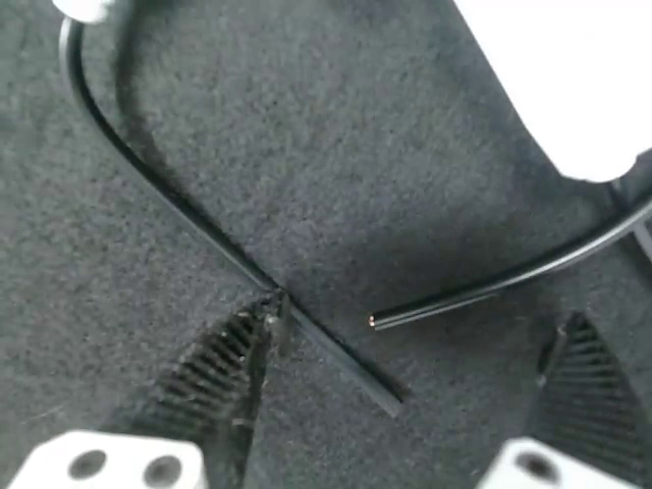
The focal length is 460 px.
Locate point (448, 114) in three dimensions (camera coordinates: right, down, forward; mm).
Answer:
(27, -26, 96)

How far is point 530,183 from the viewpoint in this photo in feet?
0.336

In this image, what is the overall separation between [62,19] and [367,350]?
0.334 ft

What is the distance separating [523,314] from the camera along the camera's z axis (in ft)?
0.387

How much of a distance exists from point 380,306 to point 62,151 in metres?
0.082

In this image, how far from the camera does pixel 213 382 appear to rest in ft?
0.305

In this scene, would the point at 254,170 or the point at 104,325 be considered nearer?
the point at 254,170

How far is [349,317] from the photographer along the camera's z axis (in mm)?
120

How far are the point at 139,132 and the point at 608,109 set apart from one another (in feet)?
0.287

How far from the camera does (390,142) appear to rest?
9.9 centimetres

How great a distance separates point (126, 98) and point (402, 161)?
2.34 inches

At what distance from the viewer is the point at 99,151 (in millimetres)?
101

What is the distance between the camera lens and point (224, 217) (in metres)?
0.108

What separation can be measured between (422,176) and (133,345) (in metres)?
0.087

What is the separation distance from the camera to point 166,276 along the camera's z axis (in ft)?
0.378

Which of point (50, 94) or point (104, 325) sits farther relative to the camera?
point (104, 325)

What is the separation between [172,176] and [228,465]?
0.199ft

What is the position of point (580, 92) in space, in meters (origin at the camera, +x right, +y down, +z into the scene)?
(0.039, -0.022, 0.069)

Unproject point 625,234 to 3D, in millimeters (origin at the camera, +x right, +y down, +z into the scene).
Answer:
(69, -1, 106)

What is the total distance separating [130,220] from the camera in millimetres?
109
